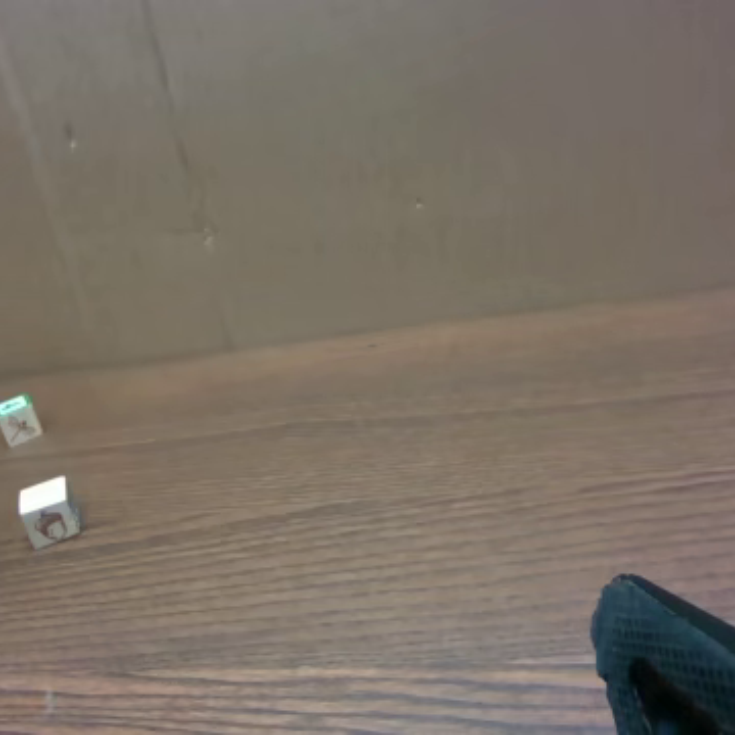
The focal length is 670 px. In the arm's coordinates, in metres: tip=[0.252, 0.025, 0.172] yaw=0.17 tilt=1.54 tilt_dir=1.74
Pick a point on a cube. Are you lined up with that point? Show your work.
Cube: pixel (47, 507)
Spot straight below the gripper: below the image
Error right in the image ≈ -0.182 m
Error up in the image ≈ 0.265 m
Image right, in the arm's axes = (cos(yaw), sin(yaw)) = (cos(0.17), sin(0.17)) = (0.986, 0.169)
Image up, in the arm's axes = (-sin(yaw), cos(yaw)) = (-0.169, 0.986)
Move = error right * image right + error up * image up = -0.182 * (0.986, 0.169) + 0.265 * (-0.169, 0.986) = (-0.224, 0.231) m
Goal = tip + move = (0.252, 0.025) + (-0.224, 0.231) = (0.028, 0.256) m
Length of the move = sqrt((-0.224)^2 + 0.231^2) = 0.322 m
Lined up (within 0.02 m)? 0.322 >= 0.02, so no
